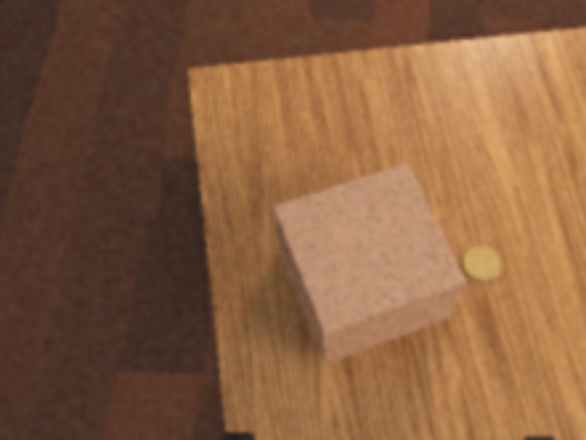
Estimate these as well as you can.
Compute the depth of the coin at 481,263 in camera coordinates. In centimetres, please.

Around 40.7 cm.

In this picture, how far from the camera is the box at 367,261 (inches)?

Around 13.9 in.

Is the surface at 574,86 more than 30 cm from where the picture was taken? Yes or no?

Yes.

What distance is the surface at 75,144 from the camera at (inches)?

Around 18.3 in.

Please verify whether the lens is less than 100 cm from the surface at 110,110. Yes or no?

Yes.

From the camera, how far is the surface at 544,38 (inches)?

Around 19.4 in.

